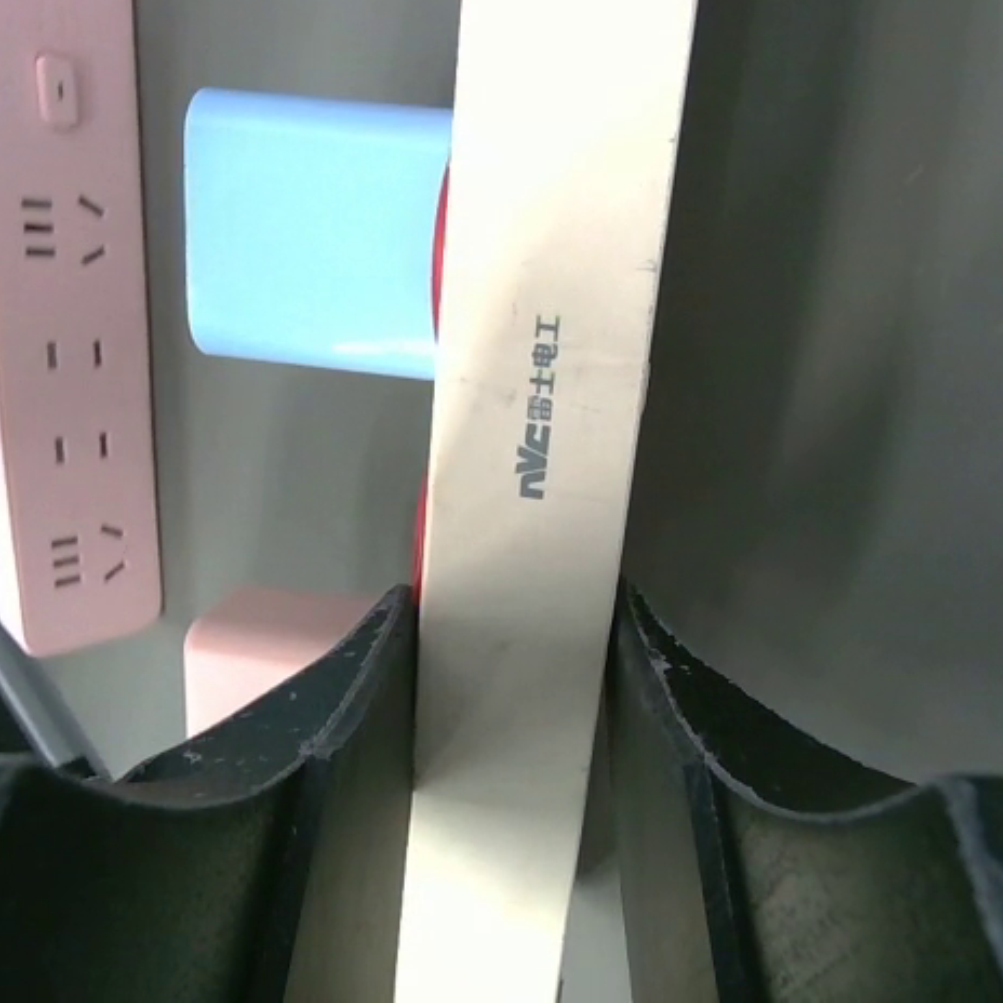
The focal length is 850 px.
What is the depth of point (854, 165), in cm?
12.6
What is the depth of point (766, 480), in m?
0.143
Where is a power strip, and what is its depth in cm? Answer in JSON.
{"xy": [31, 39], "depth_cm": 21.7}
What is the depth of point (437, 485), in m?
0.119
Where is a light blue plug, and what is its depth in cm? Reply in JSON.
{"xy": [310, 197], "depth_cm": 12.8}
